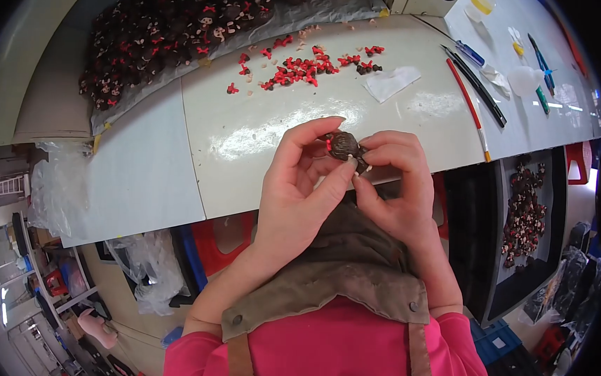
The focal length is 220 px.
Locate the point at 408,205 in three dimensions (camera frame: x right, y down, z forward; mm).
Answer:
(96, 14, 173)

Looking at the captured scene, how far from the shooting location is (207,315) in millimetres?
238

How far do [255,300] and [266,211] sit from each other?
0.104 meters

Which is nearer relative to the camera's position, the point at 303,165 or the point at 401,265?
the point at 303,165

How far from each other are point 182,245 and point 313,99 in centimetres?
52.2

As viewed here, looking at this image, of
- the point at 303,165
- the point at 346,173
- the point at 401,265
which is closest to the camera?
the point at 346,173

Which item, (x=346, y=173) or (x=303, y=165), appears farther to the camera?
(x=303, y=165)

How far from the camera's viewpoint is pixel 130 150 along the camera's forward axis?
0.874 feet

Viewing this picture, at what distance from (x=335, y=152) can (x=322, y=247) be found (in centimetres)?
19.9

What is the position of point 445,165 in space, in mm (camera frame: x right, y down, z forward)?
(183, -31, 226)

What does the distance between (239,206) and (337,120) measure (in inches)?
6.27

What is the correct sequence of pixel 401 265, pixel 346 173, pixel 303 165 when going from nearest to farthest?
1. pixel 346 173
2. pixel 303 165
3. pixel 401 265

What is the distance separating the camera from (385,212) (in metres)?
0.191

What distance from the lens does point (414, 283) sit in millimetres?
227

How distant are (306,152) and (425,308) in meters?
0.219

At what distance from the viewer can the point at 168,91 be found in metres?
0.252

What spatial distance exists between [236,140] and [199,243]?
1.624ft

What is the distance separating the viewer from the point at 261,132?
0.807 feet

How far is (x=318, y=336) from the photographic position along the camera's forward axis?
0.538 feet

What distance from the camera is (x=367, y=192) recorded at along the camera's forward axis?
0.188 metres

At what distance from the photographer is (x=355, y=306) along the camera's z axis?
6.82 inches

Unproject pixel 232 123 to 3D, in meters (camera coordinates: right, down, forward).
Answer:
(-0.082, -0.081, 0.249)
